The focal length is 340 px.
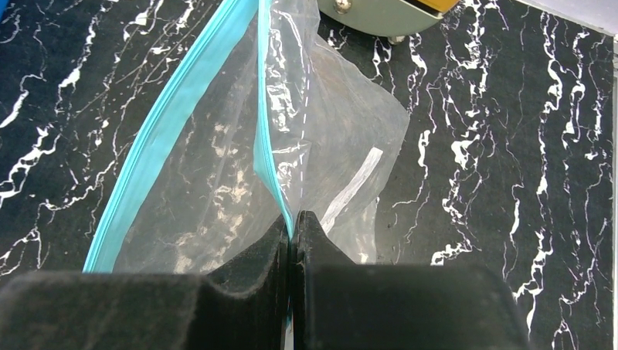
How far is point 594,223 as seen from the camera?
0.45 metres

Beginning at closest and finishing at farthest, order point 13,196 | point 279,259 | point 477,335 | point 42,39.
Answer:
1. point 477,335
2. point 279,259
3. point 13,196
4. point 42,39

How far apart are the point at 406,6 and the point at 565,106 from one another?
0.31m

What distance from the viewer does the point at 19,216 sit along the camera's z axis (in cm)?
33.7

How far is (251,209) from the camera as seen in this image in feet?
1.23

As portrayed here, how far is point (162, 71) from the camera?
402mm

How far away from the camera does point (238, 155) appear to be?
0.39 meters

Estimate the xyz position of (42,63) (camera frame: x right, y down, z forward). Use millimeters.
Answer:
(-303, -126, 381)

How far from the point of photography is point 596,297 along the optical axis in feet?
1.37

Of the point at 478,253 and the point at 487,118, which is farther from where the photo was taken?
the point at 487,118

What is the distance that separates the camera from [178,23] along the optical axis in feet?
1.38

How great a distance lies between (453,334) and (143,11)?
496 mm

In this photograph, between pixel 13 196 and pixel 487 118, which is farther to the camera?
pixel 487 118

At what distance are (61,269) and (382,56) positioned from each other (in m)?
0.45

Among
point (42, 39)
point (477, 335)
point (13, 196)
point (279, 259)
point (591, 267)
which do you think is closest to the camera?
point (477, 335)

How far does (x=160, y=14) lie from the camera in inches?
16.58

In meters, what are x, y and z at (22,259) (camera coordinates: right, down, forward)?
(-0.281, 0.083, 0.328)

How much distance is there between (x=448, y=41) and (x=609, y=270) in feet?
1.24

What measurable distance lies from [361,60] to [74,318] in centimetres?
46.2

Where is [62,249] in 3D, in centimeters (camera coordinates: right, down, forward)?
(-24.8, 7.6, 33.5)

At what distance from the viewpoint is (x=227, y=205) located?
373mm

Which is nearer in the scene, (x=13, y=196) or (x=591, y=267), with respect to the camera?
(x=13, y=196)

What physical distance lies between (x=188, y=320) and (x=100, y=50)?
1.504ft
